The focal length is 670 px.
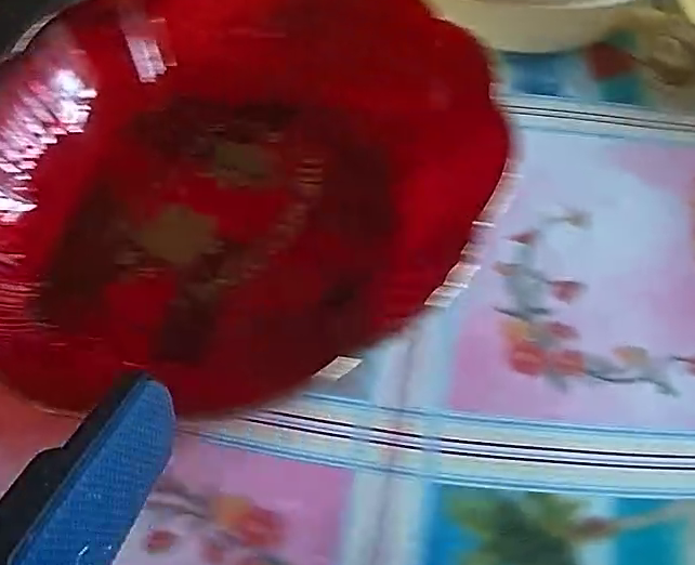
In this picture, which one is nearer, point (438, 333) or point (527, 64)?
point (438, 333)

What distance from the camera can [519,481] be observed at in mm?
176

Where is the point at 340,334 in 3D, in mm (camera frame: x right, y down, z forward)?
(-2, 16, 204)

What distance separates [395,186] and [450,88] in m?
0.04

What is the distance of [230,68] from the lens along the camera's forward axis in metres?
0.27

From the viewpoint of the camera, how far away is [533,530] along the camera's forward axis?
16.7 cm

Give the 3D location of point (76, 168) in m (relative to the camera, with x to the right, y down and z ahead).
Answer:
(-0.108, -0.041, 0.245)

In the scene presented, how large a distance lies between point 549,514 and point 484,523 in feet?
0.06

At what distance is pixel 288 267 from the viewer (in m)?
0.22

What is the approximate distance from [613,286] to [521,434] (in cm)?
6.2

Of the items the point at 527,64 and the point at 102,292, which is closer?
the point at 102,292

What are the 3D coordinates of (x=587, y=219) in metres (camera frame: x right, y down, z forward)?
(0.085, -0.021, 0.225)

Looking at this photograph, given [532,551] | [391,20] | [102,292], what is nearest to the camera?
[532,551]

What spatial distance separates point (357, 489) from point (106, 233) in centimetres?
12.9

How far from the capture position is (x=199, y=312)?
21.6 centimetres

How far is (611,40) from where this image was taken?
0.28 m

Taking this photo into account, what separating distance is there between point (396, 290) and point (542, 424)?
2.26 inches

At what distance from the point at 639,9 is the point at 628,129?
9.7 cm

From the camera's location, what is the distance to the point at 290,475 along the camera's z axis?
0.18 m

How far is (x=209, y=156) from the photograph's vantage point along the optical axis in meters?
0.25

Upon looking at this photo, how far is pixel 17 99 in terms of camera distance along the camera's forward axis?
0.708 feet

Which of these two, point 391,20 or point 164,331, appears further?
point 391,20

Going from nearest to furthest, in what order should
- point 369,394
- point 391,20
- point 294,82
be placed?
point 369,394
point 391,20
point 294,82
